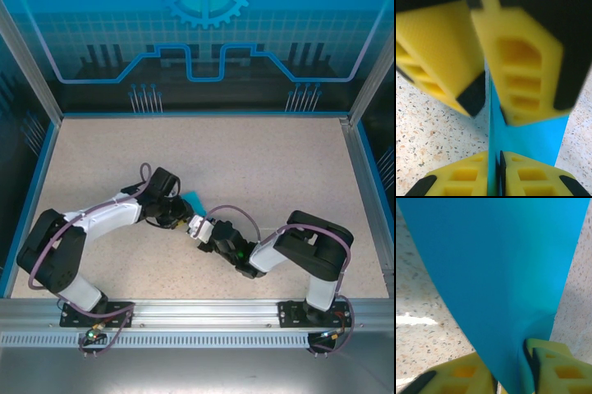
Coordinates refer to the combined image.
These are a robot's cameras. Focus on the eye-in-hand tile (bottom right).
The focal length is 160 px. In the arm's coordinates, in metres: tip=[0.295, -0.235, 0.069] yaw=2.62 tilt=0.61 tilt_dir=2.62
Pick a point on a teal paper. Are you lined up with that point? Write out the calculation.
Teal paper: pixel (501, 271)
Spot straight below the gripper: (477, 310)
Gap right in the image: about 0.017 m
Gap up in the image: about 0.035 m
Image right, in the arm's axes = (cos(yaw), sin(yaw)) = (cos(2.62), sin(2.62)) = (-0.867, 0.498)
Image up, in the arm's axes = (-sin(yaw), cos(yaw)) = (-0.498, -0.867)
Move = gap right * image right + gap up * image up = 0.017 * (-0.867, 0.498) + 0.035 * (-0.498, -0.867) = (-0.032, -0.022) m
Target = tip + move = (0.295, -0.235) + (-0.032, -0.022) = (0.263, -0.257) m
Distance to move = sqrt((-0.032)^2 + (-0.022)^2) = 0.039 m
Lined up (within 0.02 m)? 0.039 >= 0.02, so no
